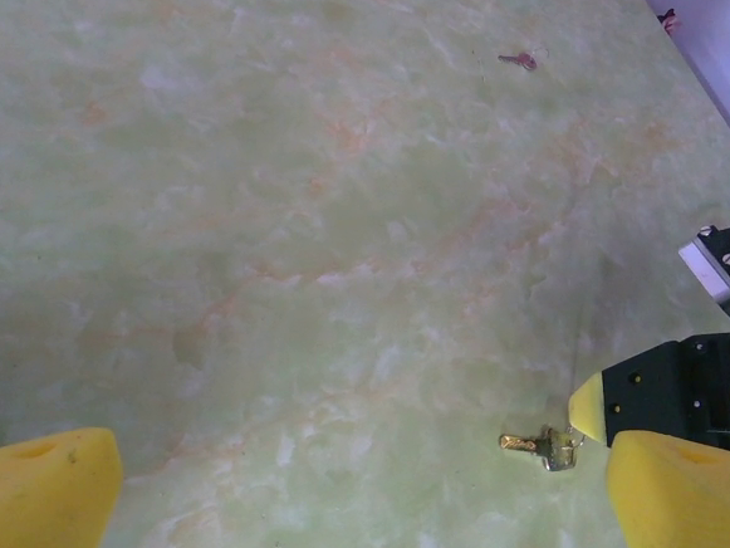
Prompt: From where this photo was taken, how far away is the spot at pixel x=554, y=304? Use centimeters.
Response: Roughly 34.1 cm.

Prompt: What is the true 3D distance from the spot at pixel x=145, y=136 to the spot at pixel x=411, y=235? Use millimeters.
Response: Around 162 mm.

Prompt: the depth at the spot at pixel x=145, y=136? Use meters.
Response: 0.258 m, roughly.

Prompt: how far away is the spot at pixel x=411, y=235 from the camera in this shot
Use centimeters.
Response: It's roughly 31.0 cm from the lens.

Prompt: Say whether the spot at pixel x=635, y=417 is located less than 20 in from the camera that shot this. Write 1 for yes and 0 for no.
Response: 1

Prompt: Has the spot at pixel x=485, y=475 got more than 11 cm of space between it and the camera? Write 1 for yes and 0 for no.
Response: 1

